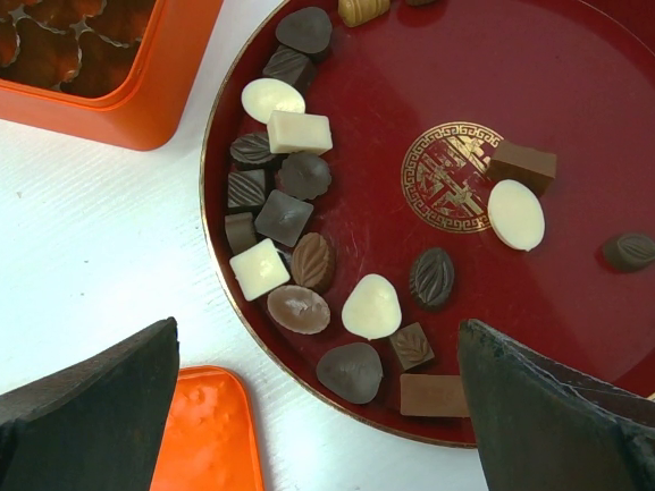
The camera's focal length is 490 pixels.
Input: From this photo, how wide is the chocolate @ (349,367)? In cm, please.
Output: The chocolate @ (349,367) is roughly 3.2 centimetres across.
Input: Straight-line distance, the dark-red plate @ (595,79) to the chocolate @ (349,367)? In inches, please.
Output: In the real scene, the dark-red plate @ (595,79) and the chocolate @ (349,367) are separated by 9.0 inches, point to point.
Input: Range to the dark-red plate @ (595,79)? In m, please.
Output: In this image, the depth of the dark-red plate @ (595,79) is roughly 0.294 metres.
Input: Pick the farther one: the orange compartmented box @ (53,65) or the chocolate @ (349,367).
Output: Measured from the camera, the farther of the orange compartmented box @ (53,65) and the chocolate @ (349,367) is the orange compartmented box.
